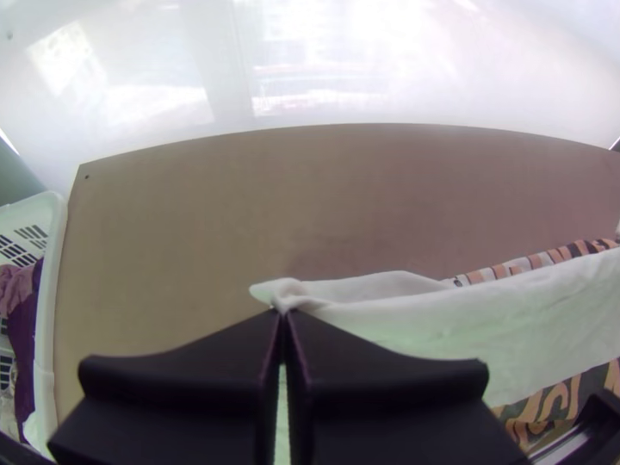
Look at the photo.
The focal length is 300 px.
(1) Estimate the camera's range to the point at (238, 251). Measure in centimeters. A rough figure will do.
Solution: ~26 cm
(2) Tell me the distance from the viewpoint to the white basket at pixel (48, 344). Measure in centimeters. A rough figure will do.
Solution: ~20 cm
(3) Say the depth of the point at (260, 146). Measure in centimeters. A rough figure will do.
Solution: ~31 cm
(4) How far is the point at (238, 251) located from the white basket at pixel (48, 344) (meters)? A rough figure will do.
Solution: ~0.24 m
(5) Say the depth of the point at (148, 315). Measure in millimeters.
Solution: ~230 mm
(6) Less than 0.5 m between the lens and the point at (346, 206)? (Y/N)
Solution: Y
